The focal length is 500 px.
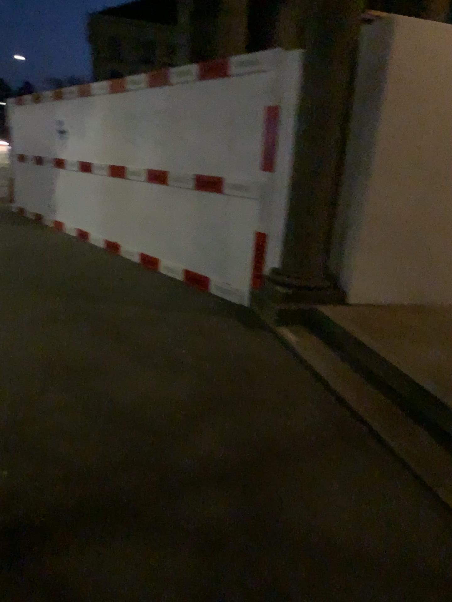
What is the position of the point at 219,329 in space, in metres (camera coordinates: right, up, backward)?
(-0.05, -0.27, -3.94)

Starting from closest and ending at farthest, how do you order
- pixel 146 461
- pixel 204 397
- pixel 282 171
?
pixel 146 461 < pixel 204 397 < pixel 282 171

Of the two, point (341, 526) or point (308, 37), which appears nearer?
point (341, 526)

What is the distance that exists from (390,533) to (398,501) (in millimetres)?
208

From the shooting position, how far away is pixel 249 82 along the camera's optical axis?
4191 mm

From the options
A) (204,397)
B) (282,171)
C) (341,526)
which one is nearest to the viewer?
(341,526)

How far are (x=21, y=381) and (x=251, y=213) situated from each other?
96.0 inches

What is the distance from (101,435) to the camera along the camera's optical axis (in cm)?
240

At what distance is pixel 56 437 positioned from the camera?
92.7 inches

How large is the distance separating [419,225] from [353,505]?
8.71 ft

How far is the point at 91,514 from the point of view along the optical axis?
73.9 inches

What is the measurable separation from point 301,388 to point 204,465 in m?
0.99

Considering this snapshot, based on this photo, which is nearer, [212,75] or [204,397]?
[204,397]

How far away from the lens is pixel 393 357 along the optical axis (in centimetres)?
313

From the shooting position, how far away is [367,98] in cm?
380

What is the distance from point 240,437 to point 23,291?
9.71ft

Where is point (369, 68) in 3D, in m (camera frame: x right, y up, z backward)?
(1.08, 1.70, -3.75)

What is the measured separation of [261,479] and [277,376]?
3.49 feet

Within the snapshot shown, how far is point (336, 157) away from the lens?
3.81m

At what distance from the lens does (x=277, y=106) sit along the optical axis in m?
3.99

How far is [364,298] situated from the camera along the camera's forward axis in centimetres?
409

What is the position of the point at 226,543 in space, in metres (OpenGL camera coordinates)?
(0.00, -0.89, -1.78)
